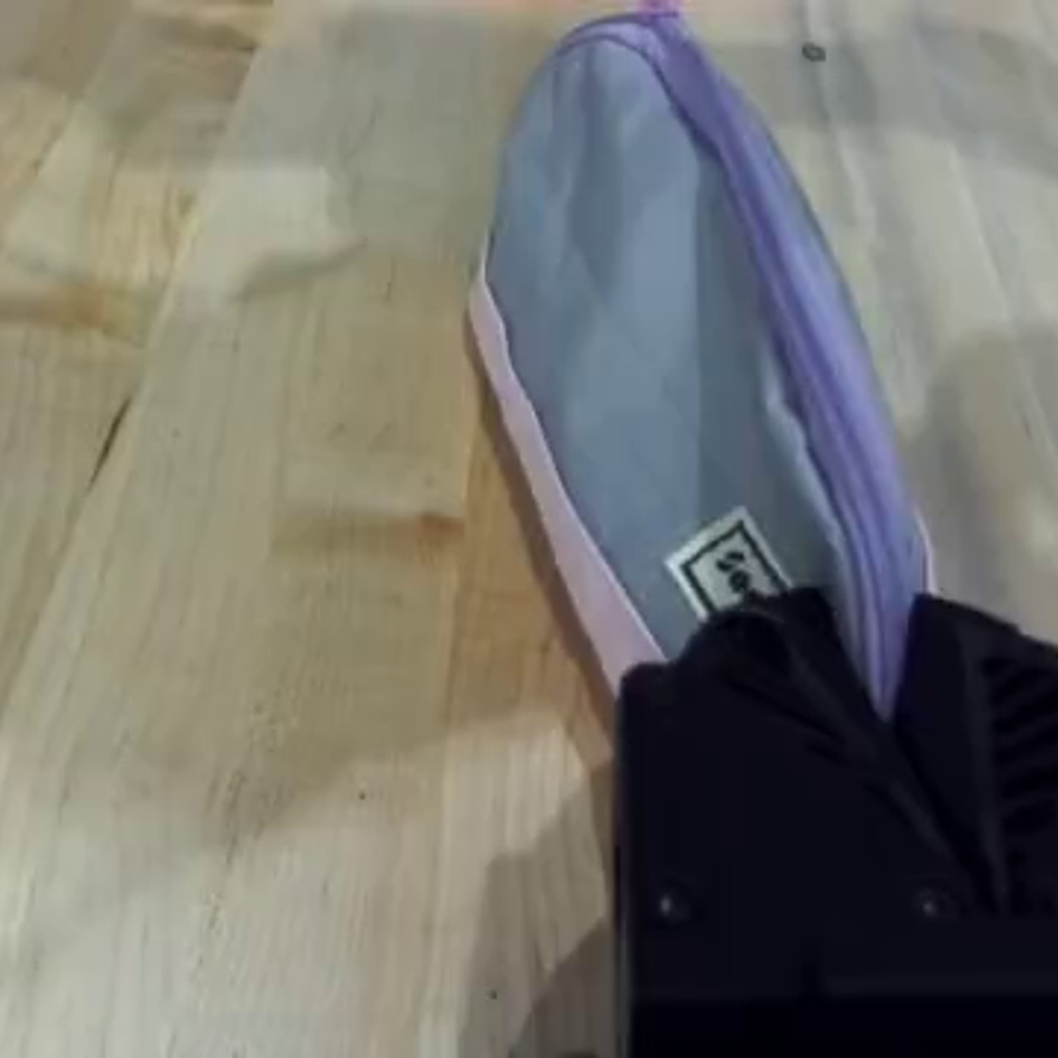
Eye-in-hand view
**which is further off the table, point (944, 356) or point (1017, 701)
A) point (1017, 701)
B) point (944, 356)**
A)

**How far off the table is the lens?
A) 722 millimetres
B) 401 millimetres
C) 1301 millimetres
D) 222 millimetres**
D)

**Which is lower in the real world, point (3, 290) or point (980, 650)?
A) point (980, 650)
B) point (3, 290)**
B)

